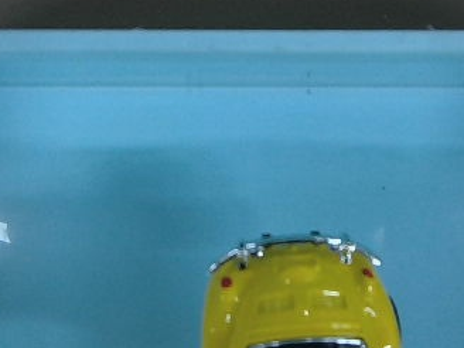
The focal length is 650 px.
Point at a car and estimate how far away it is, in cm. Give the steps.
Pixel: (300, 333)
Endpoints: (202, 336), (401, 336)
Apparent size = 401 − 202 = 199 px
Actual size ≈ 4.6 cm
Depth = focal length × actual size / apparent size = 650 × 4.6 / 199 = 15.0 cm
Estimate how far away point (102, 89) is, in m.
0.237
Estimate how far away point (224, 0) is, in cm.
23.9
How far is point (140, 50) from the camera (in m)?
0.156
